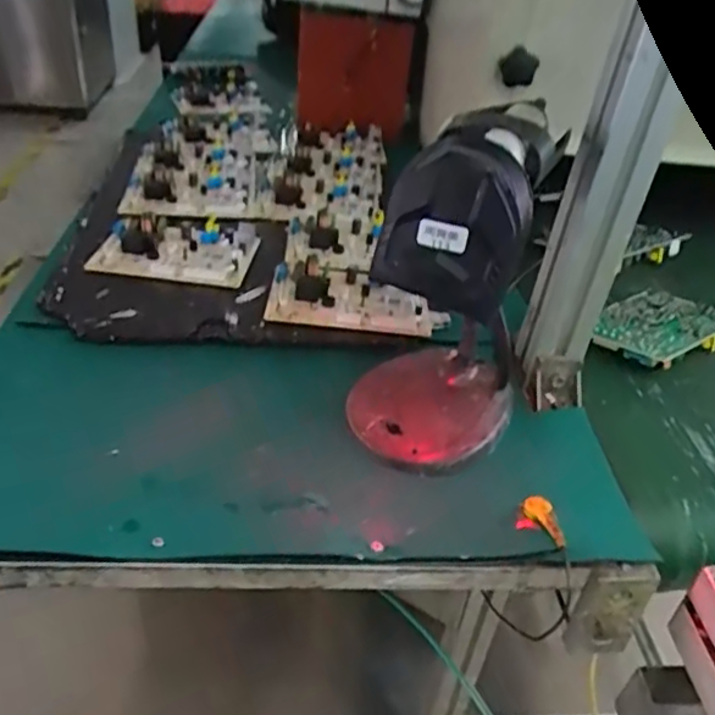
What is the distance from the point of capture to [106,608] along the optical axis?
1.21 metres

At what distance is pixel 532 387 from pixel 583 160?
172mm

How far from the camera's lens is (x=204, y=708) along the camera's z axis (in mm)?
1287

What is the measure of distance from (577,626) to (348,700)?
1.05 meters

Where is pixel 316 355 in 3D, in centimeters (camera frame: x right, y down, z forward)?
(-3.2, -0.1, 53.9)

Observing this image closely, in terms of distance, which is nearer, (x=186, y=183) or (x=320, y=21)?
(x=186, y=183)

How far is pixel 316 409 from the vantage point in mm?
490

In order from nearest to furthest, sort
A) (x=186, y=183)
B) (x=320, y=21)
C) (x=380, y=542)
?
(x=380, y=542) < (x=186, y=183) < (x=320, y=21)

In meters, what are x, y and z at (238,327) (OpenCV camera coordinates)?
(-0.096, -0.024, 0.549)

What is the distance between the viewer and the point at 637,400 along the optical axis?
54.6cm

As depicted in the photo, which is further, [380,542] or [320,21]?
[320,21]

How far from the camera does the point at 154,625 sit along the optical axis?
4.036 feet

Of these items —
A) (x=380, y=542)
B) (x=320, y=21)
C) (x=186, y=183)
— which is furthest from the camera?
(x=320, y=21)

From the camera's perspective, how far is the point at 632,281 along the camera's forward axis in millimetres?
700

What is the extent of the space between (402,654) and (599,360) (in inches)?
37.44

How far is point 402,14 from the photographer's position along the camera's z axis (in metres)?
0.91

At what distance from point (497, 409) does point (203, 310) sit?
25.5cm

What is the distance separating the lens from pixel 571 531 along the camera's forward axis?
0.43 metres

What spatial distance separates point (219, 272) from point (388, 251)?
294 millimetres

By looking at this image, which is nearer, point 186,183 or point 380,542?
point 380,542

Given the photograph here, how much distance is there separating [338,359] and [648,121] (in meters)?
0.27

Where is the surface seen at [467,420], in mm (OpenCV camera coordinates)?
(77, 44, 474)

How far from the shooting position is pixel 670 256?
728mm
